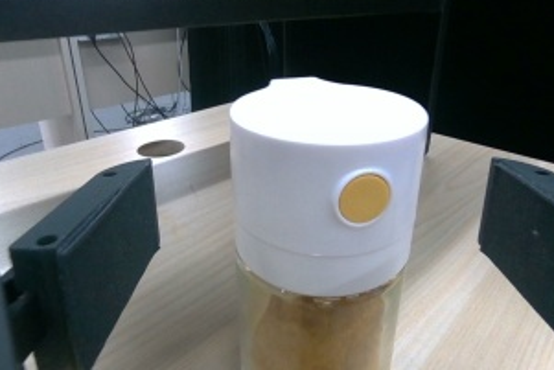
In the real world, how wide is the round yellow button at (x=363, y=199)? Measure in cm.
1.5 cm

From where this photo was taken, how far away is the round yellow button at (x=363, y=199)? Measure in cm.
10.8 cm

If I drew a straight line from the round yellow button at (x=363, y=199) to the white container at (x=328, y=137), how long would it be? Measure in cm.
2.0 cm

